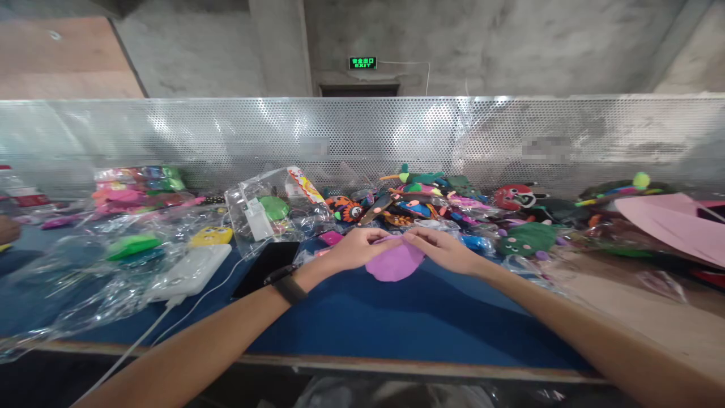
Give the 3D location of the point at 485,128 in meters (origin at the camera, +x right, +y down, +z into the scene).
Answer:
(0.411, -0.335, 0.587)

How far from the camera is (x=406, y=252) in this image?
31.3 centimetres

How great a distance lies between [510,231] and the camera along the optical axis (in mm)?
440

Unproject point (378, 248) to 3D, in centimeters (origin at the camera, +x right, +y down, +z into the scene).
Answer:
(3.0, 9.7, 29.6)

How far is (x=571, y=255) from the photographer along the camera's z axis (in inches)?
16.02

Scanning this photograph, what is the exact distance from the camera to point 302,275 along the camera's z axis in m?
0.243

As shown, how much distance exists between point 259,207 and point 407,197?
0.425 metres

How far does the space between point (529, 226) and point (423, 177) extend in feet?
1.028

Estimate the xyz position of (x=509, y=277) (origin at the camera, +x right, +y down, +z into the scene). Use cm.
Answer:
(20.4, 13.3, 24.3)

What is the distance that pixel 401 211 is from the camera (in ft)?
2.215

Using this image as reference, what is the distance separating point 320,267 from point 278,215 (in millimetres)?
364

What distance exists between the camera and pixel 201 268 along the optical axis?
0.309 m

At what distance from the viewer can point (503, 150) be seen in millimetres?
616

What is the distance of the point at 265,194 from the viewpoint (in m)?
0.658

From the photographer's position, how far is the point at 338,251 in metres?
0.273
